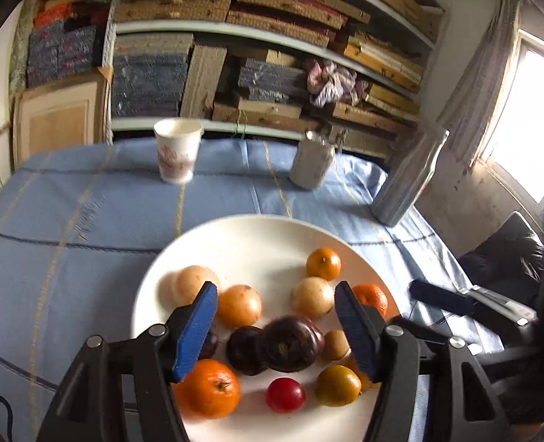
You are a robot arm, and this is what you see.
Euclidean distance the silver can at 312,164 to the point at 195,238: 23.8 centimeters
the round white plate at 242,241 / the white paper cup at 177,153 distance: 16.0 centimeters
estimated depth of the silver can at 312,164: 37.0 centimeters
depth reading for the round white plate at 242,241: 24.8 centimeters
the point at 429,364 to the point at 279,242 dist: 21.4 centimeters
